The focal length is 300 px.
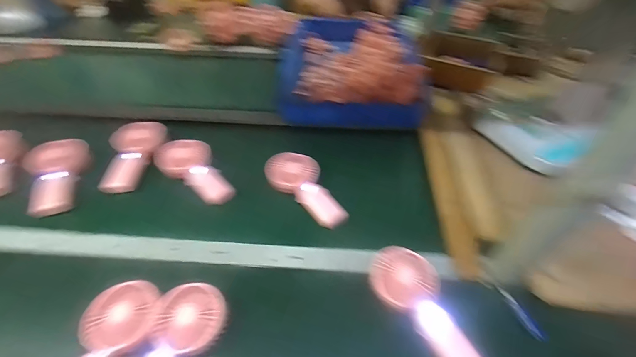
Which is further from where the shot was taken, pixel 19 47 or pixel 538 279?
pixel 19 47

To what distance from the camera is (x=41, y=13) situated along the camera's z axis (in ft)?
3.680

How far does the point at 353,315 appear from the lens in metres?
0.736

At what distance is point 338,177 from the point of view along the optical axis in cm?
84.5

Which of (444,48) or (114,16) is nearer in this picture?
(444,48)

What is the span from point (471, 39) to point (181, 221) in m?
0.911

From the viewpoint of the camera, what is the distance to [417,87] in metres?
0.723

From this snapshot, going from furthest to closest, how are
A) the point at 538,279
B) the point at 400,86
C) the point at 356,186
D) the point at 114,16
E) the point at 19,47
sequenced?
the point at 114,16 → the point at 19,47 → the point at 356,186 → the point at 400,86 → the point at 538,279

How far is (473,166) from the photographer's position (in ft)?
2.071

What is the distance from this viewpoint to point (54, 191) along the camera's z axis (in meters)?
0.585

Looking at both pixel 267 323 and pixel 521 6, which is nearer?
pixel 267 323

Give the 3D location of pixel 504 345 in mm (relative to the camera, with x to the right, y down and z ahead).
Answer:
(324, 290, 523)

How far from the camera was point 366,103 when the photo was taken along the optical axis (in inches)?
30.33

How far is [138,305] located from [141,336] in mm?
40

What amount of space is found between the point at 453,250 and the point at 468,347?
164 mm

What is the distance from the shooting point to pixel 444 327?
405 millimetres

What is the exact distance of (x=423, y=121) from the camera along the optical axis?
74.4 centimetres

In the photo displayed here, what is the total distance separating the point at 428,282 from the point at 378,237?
14.05 inches

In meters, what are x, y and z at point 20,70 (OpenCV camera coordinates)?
(-1.076, -0.391, 1.087)

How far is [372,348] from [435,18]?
1189 millimetres

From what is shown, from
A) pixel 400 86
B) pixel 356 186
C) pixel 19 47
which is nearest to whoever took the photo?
pixel 400 86

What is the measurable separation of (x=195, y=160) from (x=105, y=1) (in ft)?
3.443

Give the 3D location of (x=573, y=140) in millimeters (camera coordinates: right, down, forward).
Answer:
(474, -71, 559)
